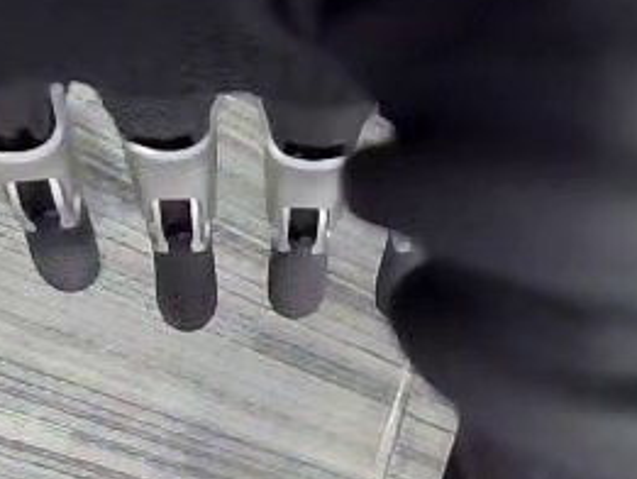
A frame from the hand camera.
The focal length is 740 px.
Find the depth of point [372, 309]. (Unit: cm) 67.0 cm
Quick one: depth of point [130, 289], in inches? 22.6 in
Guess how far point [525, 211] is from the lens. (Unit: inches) 2.2 in
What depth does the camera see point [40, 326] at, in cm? 54.3 cm
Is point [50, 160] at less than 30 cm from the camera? yes
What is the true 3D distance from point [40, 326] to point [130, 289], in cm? 7.4 cm
